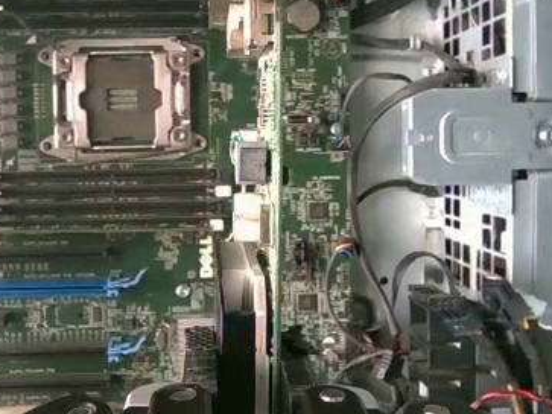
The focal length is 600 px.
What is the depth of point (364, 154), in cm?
38.6
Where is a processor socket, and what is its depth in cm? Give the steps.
Location: (120, 98)
Opposite edges: (53, 99), (189, 99)
Size in pixels = 189 - 53 = 136 px
True size ≈ 8.3 cm
Distance = focal length × true size / size in pixels = 600 × 8.3 / 136 = 36.6 cm
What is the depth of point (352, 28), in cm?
39.0
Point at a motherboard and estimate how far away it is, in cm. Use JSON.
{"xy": [87, 145], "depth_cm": 36.9}
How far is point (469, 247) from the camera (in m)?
0.35
